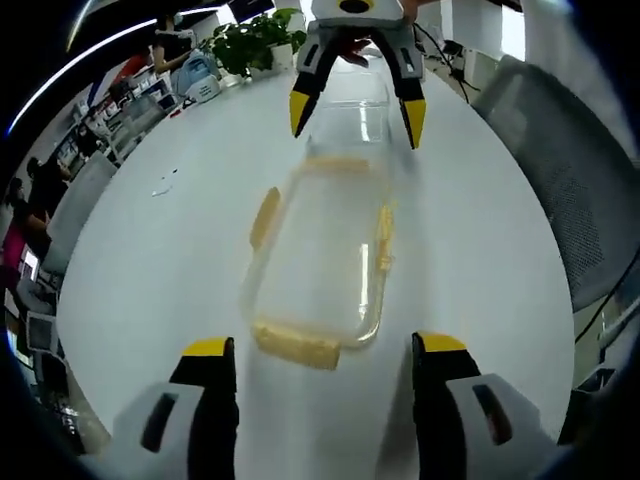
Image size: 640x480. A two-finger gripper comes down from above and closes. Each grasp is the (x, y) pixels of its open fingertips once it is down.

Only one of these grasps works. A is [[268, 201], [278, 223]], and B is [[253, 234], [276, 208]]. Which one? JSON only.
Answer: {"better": "A", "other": "too_narrow"}

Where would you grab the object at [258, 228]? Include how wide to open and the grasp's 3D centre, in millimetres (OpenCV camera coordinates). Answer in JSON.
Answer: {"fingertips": [[252, 216], [279, 225]], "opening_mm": 35, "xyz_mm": [-57, -18, 199]}

